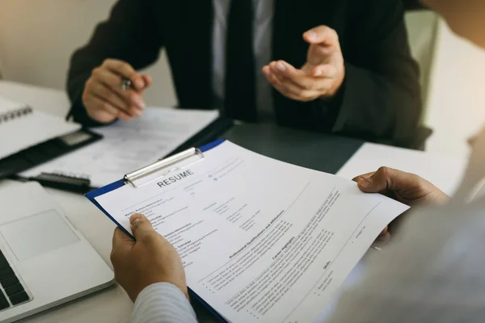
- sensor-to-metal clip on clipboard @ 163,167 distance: 82.7 cm
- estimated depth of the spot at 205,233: 74.0 cm
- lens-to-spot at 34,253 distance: 77.5 cm
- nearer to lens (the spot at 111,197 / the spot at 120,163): the spot at 111,197
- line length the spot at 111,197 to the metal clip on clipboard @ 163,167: 9.6 cm
